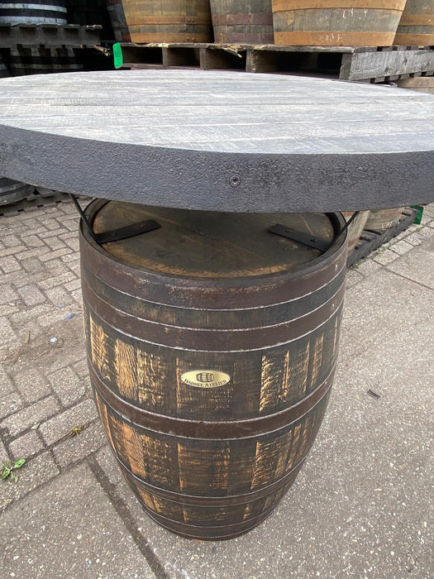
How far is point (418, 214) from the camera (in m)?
4.387
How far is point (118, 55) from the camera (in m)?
3.055
